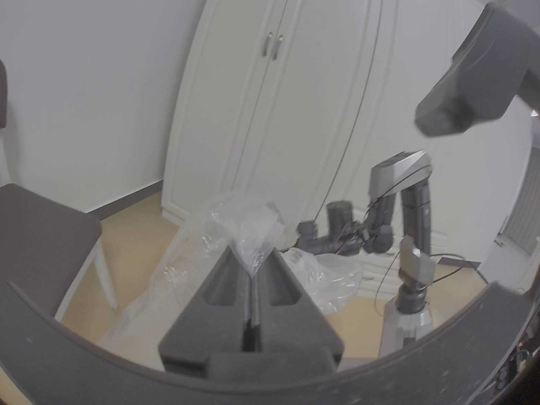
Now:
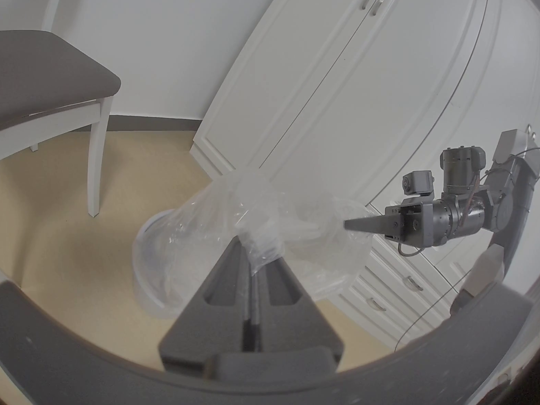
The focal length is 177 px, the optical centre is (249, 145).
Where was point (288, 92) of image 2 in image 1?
[224, 148]
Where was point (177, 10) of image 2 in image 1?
[105, 104]
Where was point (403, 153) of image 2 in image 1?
[331, 167]
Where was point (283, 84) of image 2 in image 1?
[218, 142]
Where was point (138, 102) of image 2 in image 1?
[102, 194]
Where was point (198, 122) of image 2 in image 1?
[160, 183]
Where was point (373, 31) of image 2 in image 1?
[279, 74]
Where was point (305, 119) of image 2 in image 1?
[246, 166]
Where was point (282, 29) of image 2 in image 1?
[202, 92]
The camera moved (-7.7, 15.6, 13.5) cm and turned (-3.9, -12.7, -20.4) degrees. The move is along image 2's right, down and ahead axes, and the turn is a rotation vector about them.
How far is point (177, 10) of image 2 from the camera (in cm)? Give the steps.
Match in image 1: (105, 104)
Lens distortion: too large to triangulate
Depth by eye ≈ 59.9 cm
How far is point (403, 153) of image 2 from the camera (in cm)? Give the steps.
Match in image 1: (331, 167)
Lens distortion: too large to triangulate
Depth by eye ≈ 45.8 cm
